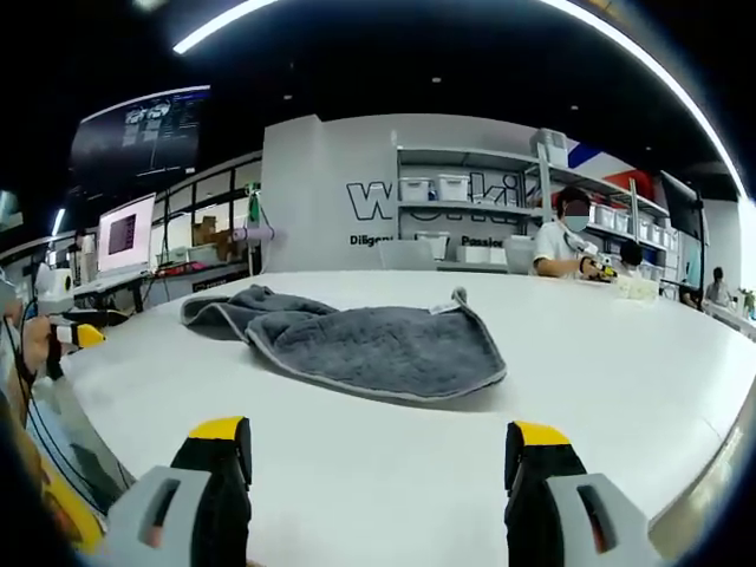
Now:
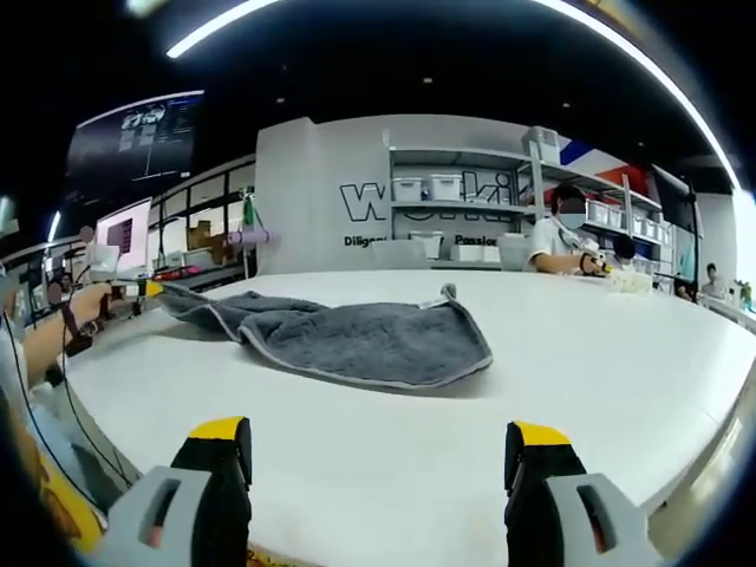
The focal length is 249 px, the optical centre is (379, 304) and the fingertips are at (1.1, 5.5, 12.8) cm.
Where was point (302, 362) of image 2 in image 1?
[309, 368]
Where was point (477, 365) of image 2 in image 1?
[491, 379]
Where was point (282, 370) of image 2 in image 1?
[289, 376]
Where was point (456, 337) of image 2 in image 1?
[468, 346]
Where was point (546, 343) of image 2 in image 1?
[557, 352]
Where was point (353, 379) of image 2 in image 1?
[362, 389]
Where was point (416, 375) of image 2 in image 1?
[427, 386]
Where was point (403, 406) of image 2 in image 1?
[411, 417]
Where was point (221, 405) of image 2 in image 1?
[222, 406]
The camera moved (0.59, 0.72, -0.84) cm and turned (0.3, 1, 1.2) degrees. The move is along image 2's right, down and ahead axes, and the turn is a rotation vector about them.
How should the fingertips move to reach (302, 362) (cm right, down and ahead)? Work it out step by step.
Match in image 1: (309, 368)
Lens distortion: small
Corrected for the turn = (309, 368) rotated by (-0.3, -1, -1.2) degrees = (306, 371)
Parallax in y = 371 - 362 = 9 px, too small to triangulate
Depth by eye ≈ 24.9 cm
Right of the camera ≈ -8.1 cm
Down from the camera ≈ 6.1 cm
From the fingertips = (right, down, depth) - fingertips = (-8.1, 6.1, 24.9) - (1.1, 5.5, 12.8) = (-9.2, 0.6, 12.1) cm
Between the fingers? no
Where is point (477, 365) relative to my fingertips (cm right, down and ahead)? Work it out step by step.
Match in image 1: (491, 379)
Lens distortion: too large to triangulate
Depth by eye ≈ 20.9 cm
Right of the camera ≈ 8.9 cm
Down from the camera ≈ 5.6 cm
From the fingertips = (right, down, depth) - fingertips = (8.9, 5.6, 20.9) - (1.1, 5.5, 12.8) = (7.8, 0.1, 8.1) cm
Between the fingers? no
